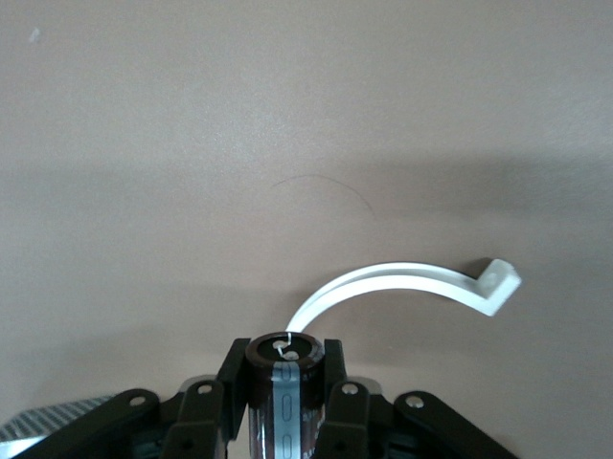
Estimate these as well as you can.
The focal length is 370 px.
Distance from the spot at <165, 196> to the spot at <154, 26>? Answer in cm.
10.1 centimeters.
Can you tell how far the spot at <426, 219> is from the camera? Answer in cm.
21.5 centimeters.
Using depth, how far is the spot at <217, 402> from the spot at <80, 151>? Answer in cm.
20.5 centimeters.
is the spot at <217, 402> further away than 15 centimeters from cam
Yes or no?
No.
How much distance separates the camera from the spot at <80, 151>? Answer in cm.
24.0 centimeters.
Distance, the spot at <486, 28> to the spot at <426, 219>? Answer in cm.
10.4 centimeters.
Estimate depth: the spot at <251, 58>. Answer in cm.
21.2 centimeters.
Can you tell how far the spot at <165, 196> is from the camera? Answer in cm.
23.7 centimeters.
